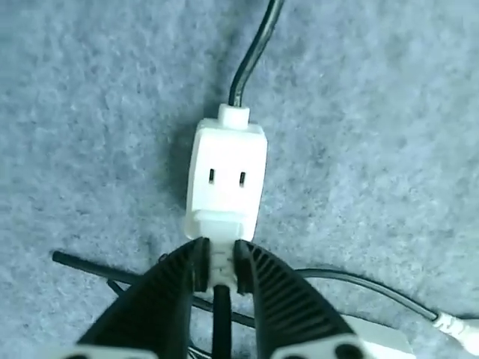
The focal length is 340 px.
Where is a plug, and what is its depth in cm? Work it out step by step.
Pixel: (230, 145)
Edges: (218, 238), (235, 107)
Span in the image = sqrt((235 - 218)^2 + (238 - 107)^2) = 132 px
Physical span: about 4.8 cm
Depth = focal length * physical span / span in the image = 340 * 4.8 / 132 = 12.4 cm
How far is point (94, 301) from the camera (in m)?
0.171
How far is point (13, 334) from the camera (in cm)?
18.1
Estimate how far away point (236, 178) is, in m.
0.122
